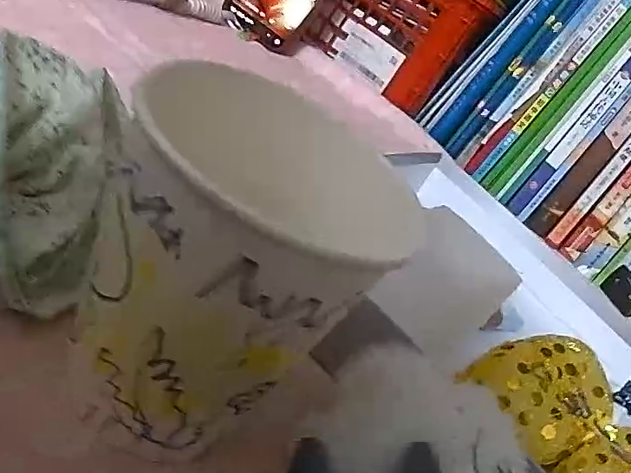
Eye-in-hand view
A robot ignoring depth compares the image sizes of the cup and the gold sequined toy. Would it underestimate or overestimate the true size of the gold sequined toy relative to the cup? underestimate
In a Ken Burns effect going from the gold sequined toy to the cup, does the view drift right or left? left
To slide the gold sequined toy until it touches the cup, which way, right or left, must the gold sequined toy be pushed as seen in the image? left
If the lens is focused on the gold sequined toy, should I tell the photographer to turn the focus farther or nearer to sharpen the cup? nearer
